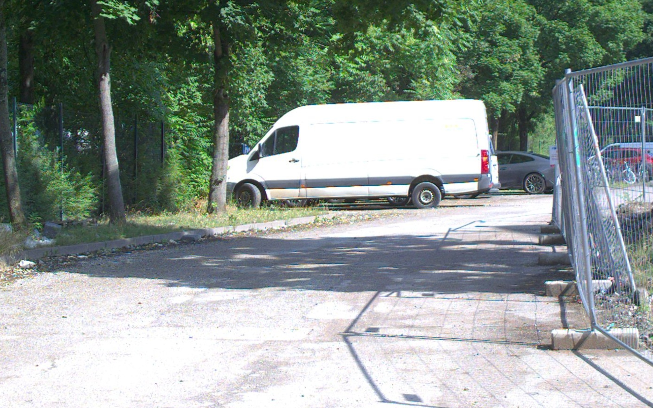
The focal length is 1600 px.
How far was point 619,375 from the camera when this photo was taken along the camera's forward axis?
34.8 ft

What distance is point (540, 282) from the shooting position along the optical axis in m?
16.6

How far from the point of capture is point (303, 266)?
18945 millimetres

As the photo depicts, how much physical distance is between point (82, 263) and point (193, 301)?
15.5ft

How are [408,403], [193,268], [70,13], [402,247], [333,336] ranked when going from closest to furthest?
1. [408,403]
2. [333,336]
3. [193,268]
4. [402,247]
5. [70,13]

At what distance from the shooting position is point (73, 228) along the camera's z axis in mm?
23358

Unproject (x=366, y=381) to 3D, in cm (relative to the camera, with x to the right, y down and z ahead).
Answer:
(26, 116, 1060)

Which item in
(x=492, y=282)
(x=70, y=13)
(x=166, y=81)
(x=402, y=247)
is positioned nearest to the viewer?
(x=492, y=282)

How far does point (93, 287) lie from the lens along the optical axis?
16.8 m

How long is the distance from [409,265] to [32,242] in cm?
491

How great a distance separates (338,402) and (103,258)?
11069mm

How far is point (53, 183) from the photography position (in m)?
25.6

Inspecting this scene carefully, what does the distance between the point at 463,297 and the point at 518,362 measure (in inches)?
164

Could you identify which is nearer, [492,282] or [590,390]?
[590,390]

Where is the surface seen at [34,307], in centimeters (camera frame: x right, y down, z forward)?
(-273, 96, 1498)

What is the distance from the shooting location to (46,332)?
13.1 metres

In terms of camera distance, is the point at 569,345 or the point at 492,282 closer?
the point at 569,345

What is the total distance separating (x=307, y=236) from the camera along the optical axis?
2470 cm

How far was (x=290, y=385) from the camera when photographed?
10424 mm

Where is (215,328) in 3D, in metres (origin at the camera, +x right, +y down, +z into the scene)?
(-0.93, 1.04, 13.52)

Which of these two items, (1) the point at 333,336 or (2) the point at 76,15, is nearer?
(1) the point at 333,336

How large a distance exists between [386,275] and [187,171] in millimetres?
19029

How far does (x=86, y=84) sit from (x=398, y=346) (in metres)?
25.9
